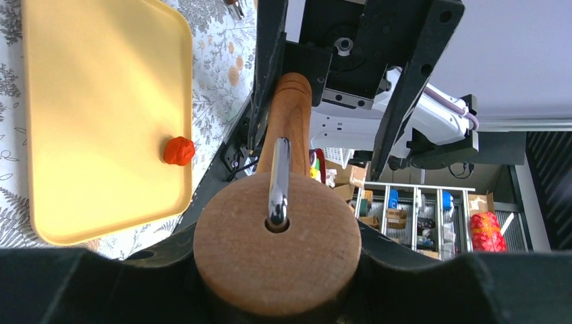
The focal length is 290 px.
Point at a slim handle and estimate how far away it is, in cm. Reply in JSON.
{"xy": [291, 108], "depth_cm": 17.3}
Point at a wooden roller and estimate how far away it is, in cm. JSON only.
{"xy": [276, 276], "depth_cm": 6.9}
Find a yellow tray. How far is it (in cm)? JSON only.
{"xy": [108, 50], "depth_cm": 34.5}
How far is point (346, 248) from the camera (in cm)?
7.4
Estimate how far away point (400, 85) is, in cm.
19.3
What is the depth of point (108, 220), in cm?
35.3
